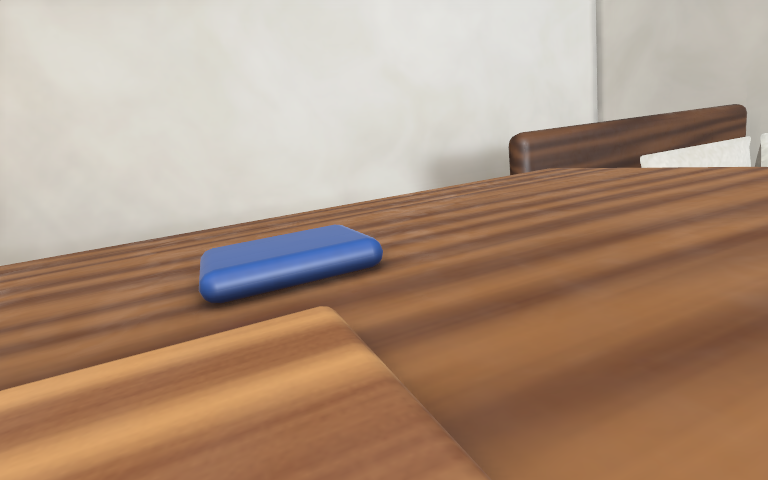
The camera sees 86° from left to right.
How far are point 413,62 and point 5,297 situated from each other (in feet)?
5.371

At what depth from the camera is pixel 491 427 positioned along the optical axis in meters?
0.097

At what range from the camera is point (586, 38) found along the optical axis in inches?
79.13

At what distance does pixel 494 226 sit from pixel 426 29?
1.619 m

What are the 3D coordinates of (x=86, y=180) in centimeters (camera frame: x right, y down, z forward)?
(-94.4, -18.9, 131.6)

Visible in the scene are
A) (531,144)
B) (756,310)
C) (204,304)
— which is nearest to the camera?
(756,310)

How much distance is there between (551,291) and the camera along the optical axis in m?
0.171

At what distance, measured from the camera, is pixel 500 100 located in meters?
1.872

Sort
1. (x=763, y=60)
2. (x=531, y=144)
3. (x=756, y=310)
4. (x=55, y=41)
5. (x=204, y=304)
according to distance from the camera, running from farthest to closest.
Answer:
(x=763, y=60), (x=55, y=41), (x=531, y=144), (x=204, y=304), (x=756, y=310)

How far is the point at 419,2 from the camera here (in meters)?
1.655

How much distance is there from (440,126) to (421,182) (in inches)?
9.93

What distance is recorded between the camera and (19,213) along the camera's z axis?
1263 mm

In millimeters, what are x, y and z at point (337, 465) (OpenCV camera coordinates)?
(-8, 41, 74)

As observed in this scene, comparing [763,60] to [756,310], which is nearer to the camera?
[756,310]

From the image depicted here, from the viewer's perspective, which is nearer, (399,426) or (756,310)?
(399,426)

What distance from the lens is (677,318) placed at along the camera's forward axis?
0.445ft

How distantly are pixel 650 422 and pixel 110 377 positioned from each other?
0.141 m

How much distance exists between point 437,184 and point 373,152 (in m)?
0.327

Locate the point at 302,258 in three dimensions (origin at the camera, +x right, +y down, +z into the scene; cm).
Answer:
(-4.3, 1.0, 21.9)

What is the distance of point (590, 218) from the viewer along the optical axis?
0.954 feet

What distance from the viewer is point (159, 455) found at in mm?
83

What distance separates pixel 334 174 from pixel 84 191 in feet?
2.704

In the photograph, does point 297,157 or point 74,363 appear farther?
point 297,157
